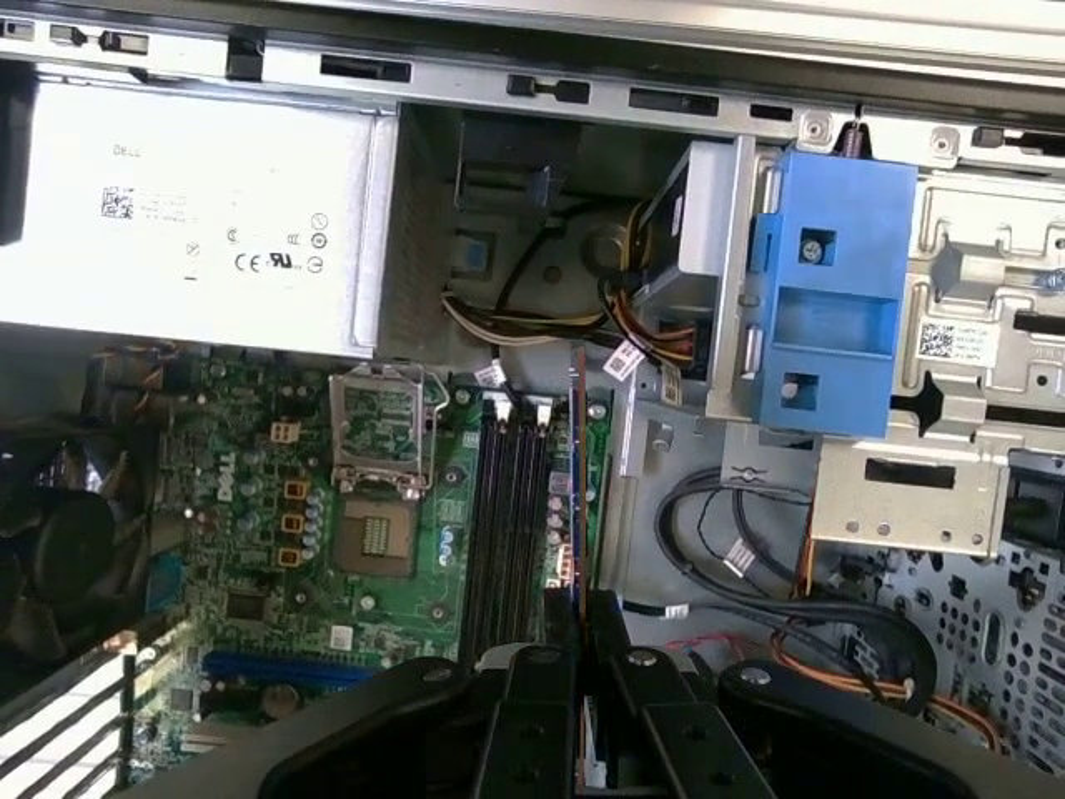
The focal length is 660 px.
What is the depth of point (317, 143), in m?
0.205
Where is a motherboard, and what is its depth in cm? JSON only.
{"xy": [330, 495], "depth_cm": 35.4}
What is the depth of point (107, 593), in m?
0.280
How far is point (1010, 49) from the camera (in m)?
0.186
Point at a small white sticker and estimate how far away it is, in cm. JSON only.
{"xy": [944, 340], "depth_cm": 20.4}
